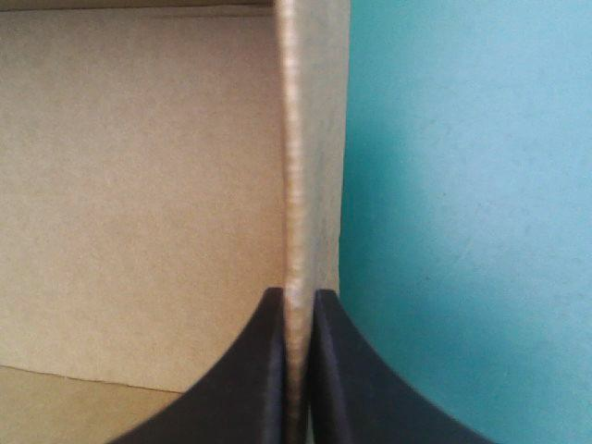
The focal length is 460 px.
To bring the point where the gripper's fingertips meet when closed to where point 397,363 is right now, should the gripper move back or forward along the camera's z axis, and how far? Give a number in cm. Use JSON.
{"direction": "forward", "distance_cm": 8.5}

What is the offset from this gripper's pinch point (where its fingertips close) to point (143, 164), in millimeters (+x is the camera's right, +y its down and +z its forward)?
(-65, -47, 70)

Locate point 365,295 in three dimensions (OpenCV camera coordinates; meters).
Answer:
(0.034, 0.045, 0.218)

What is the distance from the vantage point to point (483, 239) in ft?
0.68

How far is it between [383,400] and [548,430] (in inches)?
6.14

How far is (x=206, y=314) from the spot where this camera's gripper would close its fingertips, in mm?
90

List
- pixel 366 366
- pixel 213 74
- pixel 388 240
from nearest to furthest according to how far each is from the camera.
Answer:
pixel 366 366 → pixel 213 74 → pixel 388 240

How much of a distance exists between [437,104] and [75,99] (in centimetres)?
16.4

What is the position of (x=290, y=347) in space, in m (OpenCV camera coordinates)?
(-0.001, 0.031, 0.097)

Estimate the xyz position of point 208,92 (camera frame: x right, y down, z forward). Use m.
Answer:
(-0.034, -0.043, 0.181)

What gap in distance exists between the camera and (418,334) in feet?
0.68

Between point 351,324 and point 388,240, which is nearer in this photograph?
point 351,324

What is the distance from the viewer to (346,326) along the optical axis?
9.7 centimetres

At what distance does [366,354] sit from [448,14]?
0.20m

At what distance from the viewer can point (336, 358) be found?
8.4cm

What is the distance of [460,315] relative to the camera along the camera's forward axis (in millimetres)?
203

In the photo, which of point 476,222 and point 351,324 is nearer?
point 351,324

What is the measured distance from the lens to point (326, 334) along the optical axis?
3.66 inches

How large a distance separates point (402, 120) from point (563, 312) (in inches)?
4.32

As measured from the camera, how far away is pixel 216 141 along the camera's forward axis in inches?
7.27

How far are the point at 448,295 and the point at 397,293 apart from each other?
0.073 ft

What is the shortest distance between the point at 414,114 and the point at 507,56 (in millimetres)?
49

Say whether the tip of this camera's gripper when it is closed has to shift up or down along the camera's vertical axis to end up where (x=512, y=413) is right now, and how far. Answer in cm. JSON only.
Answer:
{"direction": "down", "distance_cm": 5.5}

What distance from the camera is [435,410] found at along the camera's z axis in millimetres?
69

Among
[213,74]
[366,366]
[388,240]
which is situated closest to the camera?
[366,366]

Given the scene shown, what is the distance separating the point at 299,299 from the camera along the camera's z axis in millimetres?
94

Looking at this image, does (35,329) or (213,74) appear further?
(35,329)
